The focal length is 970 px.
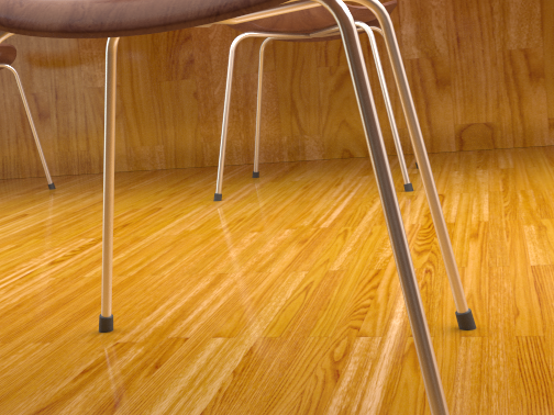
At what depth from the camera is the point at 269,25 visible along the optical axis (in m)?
2.09

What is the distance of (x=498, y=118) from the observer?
2.63 m

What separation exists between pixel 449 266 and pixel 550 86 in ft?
5.50

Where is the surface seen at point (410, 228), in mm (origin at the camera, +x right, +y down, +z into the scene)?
(216, 34, 1631)

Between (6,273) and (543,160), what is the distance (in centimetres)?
134

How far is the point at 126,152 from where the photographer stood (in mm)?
2856

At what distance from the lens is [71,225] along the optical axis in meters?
1.95

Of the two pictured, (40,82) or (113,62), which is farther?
(40,82)

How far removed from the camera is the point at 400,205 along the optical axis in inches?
73.4

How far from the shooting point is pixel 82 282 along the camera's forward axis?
4.64ft

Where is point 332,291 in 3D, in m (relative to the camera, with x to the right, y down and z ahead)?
(0.07, 0.11, 1.26)

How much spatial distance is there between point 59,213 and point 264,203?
1.52 feet

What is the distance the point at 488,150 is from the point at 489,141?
38 millimetres

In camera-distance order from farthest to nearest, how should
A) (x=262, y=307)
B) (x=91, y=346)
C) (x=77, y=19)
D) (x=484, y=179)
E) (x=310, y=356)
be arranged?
(x=484, y=179)
(x=262, y=307)
(x=91, y=346)
(x=310, y=356)
(x=77, y=19)

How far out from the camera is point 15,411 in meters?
0.90

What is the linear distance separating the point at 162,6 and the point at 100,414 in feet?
1.24

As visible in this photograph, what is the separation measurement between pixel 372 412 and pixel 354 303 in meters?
0.35

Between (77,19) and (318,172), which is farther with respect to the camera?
(318,172)

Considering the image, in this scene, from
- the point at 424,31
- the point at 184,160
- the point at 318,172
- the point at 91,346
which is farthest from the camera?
the point at 184,160

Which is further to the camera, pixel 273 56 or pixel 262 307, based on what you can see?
pixel 273 56

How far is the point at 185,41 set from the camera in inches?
109

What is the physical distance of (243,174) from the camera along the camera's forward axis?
8.42ft

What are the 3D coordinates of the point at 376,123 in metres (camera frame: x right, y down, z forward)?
(0.07, -0.06, 0.70)
